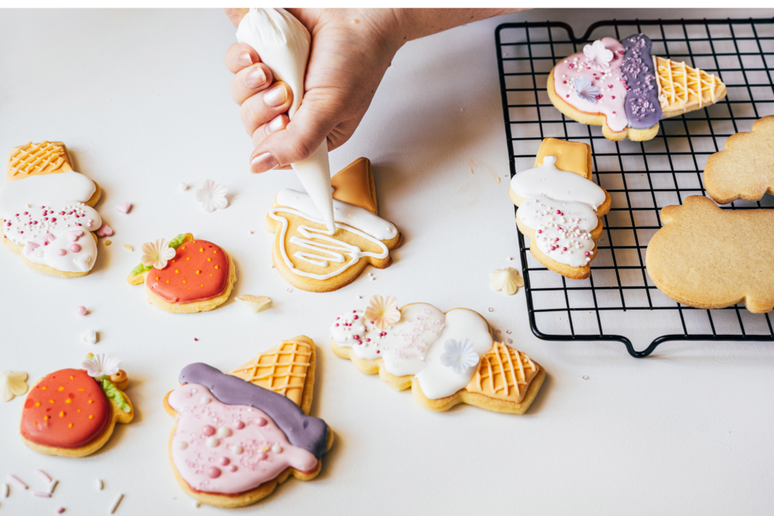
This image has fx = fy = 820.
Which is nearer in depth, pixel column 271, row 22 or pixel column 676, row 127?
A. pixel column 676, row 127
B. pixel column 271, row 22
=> B. pixel column 271, row 22
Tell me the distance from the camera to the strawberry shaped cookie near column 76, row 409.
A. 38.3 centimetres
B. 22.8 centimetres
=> A. 38.3 centimetres
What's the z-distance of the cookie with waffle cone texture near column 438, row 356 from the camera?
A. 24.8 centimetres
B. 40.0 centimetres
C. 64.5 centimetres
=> B. 40.0 centimetres
